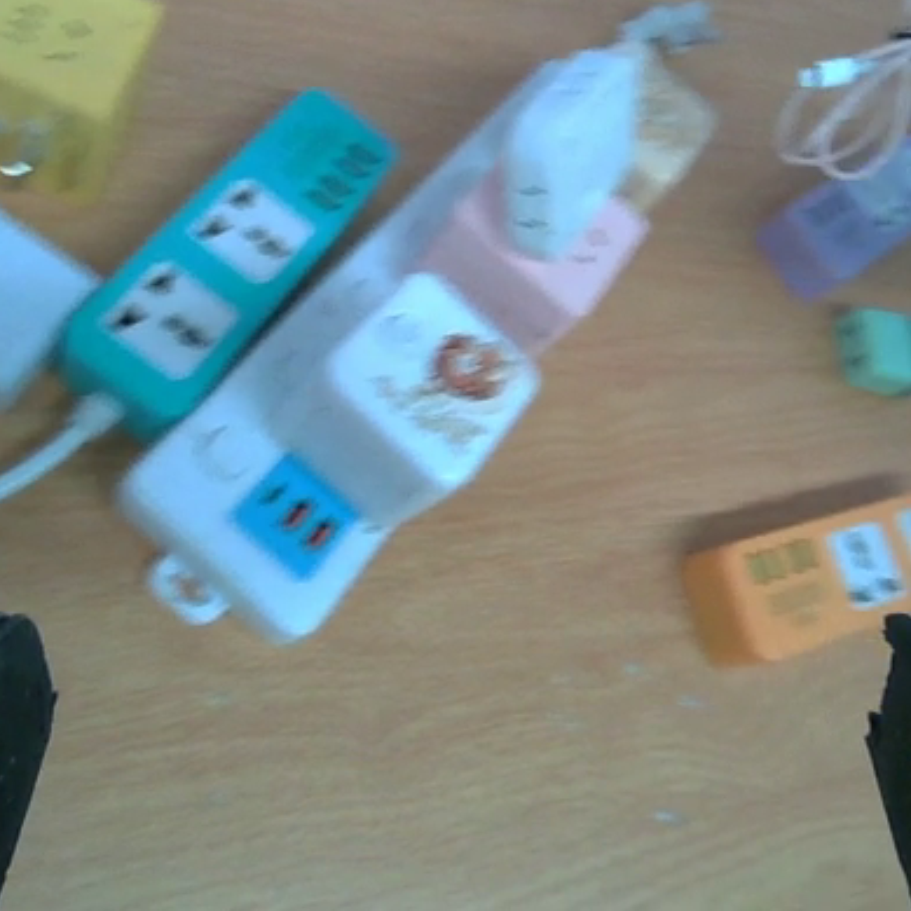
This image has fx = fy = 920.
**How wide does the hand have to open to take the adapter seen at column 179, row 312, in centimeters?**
4.9 cm

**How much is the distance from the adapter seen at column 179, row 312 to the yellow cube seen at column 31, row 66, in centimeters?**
9.3 cm

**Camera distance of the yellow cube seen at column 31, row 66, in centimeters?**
29.8 cm

